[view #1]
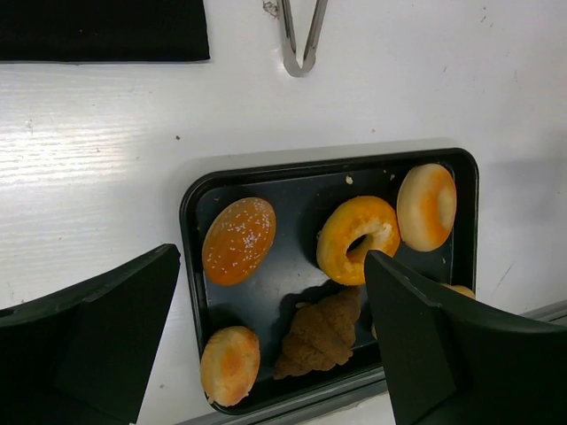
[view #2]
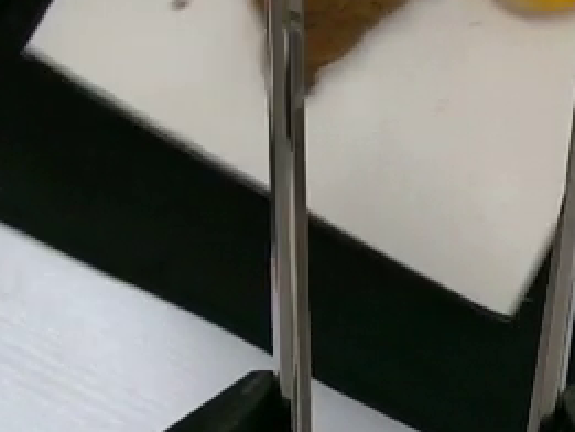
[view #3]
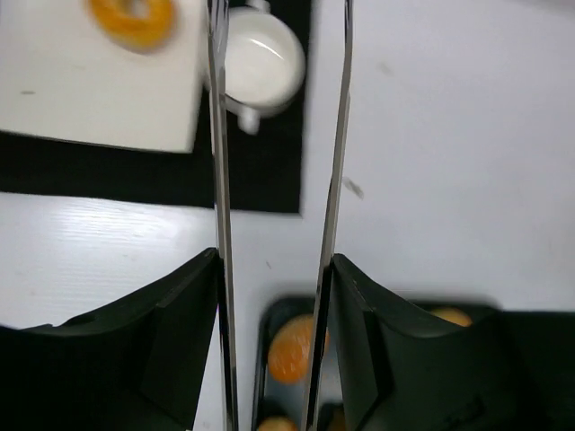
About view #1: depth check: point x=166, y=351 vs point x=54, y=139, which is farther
point x=166, y=351
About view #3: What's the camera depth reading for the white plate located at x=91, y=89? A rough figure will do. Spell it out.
three hundred sixty-nine millimetres
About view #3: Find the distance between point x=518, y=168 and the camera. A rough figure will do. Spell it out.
five hundred three millimetres
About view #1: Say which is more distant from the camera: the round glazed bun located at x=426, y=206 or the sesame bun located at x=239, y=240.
the round glazed bun
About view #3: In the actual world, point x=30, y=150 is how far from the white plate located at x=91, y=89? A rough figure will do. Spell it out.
eighty-nine millimetres
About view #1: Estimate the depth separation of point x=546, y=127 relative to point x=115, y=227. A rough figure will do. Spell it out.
one hundred seventy-nine millimetres
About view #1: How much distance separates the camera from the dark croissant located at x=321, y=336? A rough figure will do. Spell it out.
three hundred twenty-nine millimetres
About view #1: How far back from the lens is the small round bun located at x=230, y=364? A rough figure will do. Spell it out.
two hundred ninety-four millimetres
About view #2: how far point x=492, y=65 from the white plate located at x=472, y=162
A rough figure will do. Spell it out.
forty millimetres
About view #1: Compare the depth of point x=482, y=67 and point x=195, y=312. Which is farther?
point x=482, y=67
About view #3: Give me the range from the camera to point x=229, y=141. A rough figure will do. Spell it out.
four hundred eight millimetres
